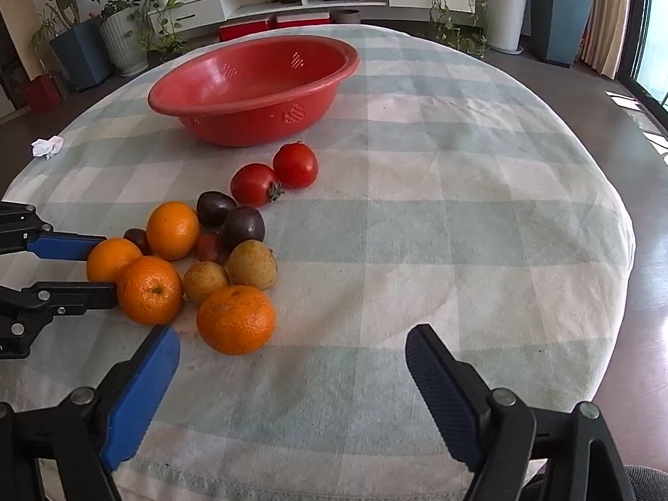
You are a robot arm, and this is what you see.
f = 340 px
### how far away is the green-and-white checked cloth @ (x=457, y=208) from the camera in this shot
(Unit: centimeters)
The camera is 21 centimeters from the green-and-white checked cloth @ (x=457, y=208).

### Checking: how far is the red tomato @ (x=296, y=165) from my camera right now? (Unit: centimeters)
That's 23 centimeters.

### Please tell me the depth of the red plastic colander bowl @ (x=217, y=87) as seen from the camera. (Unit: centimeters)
Roughly 34 centimeters from the viewpoint.

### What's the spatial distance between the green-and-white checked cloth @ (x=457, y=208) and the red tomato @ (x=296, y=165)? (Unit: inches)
The distance is about 5 inches.

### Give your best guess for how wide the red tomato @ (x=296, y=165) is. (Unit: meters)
Around 0.03 meters across.

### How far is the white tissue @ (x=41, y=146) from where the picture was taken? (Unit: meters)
Its depth is about 0.35 meters.

